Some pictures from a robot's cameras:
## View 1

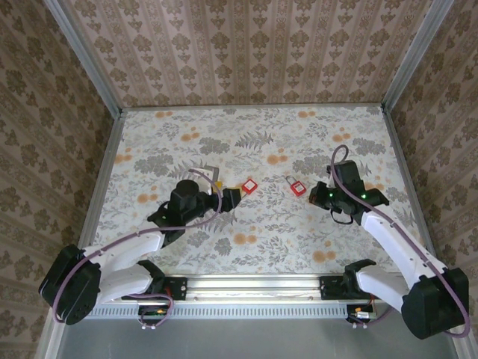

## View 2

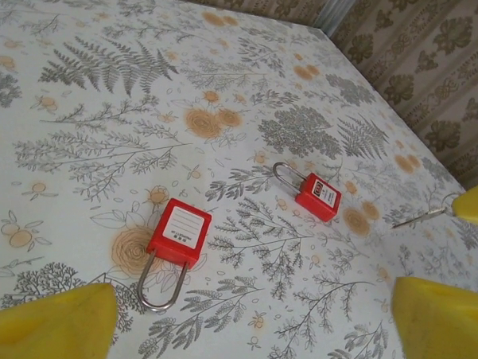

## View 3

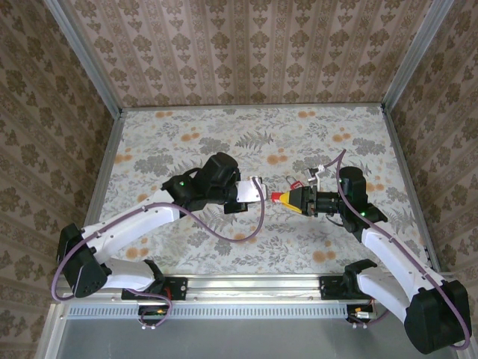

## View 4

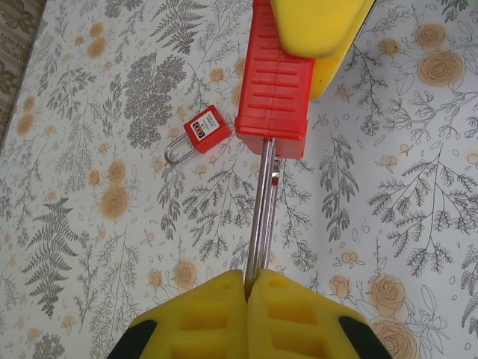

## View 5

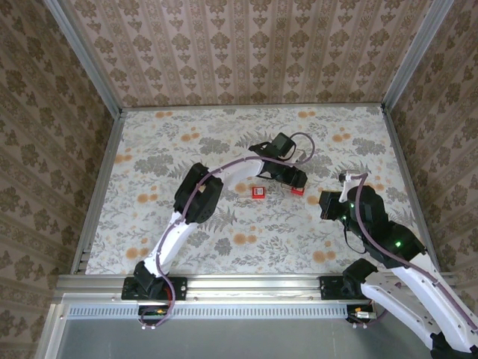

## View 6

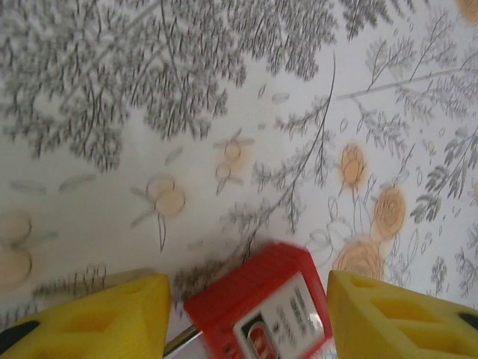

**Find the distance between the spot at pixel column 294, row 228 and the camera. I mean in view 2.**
About 32.6 cm.

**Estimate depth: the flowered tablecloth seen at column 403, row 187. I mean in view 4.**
Roughly 26.8 cm from the viewpoint.

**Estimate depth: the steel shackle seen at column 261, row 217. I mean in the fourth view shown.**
8.4 cm from the camera.

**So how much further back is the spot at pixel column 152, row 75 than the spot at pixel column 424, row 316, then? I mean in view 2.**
by 30.1 cm

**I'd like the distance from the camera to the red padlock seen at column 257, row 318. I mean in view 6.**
About 9.3 cm.

